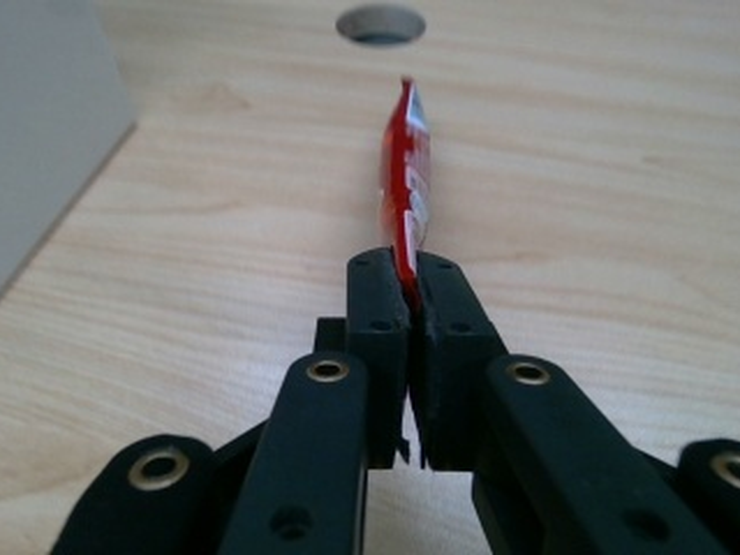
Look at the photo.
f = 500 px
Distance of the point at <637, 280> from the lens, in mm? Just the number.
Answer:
171
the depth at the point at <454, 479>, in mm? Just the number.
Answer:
130
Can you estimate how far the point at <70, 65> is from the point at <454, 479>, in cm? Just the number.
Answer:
18.8
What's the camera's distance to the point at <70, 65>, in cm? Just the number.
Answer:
17.6
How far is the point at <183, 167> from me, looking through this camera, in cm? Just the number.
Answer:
20.4
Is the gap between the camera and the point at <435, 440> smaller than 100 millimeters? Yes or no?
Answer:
yes
